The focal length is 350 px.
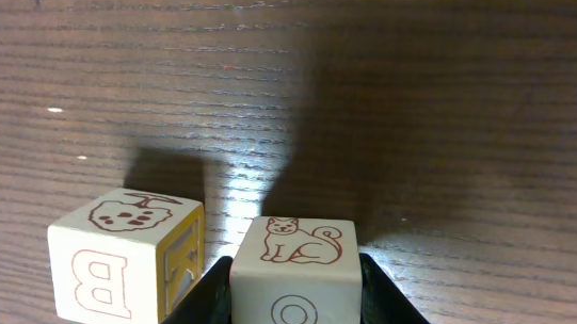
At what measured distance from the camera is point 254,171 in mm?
106

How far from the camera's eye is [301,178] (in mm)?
104

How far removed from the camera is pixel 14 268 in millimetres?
135

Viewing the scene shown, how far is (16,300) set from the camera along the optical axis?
0.139 meters

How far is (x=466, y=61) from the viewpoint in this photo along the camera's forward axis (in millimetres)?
88

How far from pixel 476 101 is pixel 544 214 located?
3.7 centimetres

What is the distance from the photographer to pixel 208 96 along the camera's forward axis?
0.337ft

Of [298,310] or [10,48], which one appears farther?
[10,48]

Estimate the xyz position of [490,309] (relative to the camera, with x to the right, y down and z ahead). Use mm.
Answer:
(61, 44, 104)

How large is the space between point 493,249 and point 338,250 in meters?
0.047

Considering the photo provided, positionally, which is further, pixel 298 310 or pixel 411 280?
pixel 411 280

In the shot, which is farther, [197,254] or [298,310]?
[197,254]

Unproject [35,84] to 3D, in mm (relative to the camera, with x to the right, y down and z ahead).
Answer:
(-83, -25, 113)

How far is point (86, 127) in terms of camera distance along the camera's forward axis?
4.45 inches

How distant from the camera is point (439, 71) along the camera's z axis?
0.295ft

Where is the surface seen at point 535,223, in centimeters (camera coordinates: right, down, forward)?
(6.8, 1.7, 9.5)

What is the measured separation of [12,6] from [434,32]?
127 millimetres

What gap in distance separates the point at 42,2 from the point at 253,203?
0.090m

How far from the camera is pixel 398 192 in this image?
0.327ft

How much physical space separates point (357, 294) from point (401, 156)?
4.0cm

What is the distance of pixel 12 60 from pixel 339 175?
0.369ft
